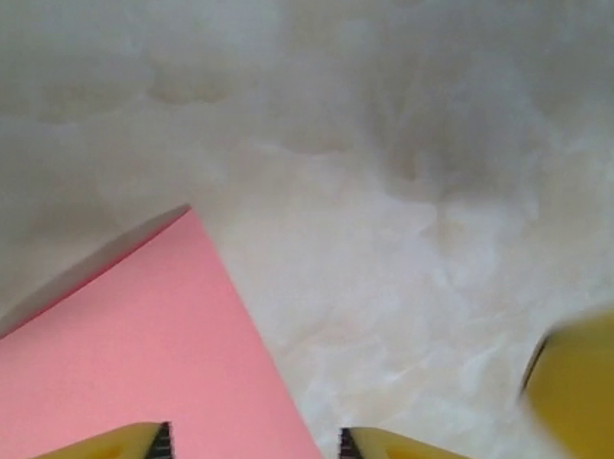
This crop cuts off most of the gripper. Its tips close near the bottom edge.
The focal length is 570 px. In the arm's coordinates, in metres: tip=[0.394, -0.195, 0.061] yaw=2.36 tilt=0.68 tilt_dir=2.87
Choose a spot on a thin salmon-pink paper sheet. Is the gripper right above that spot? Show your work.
Thin salmon-pink paper sheet: pixel (153, 342)
Going straight down, the gripper lands at: (140, 369)
Error right in the picture ≈ 0.004 m
Error up in the picture ≈ 0.006 m
Picture right, in the arm's axes = (cos(yaw), sin(yaw)) = (cos(2.36), sin(2.36)) = (-0.710, 0.704)
Picture up, in the arm's axes = (-sin(yaw), cos(yaw)) = (-0.704, -0.710)
Move = error right × picture right + error up × picture up = 0.004 × (-0.710, 0.704) + 0.006 × (-0.704, -0.710) = (-0.007, -0.001) m
Target = tip + move = (0.394, -0.195) + (-0.007, -0.001) = (0.387, -0.196) m
Length of the move = √((-0.007)² + (-0.001)²) = 0.007 m
Lined up (within 0.02 m)? 0.007 < 0.02, so yes
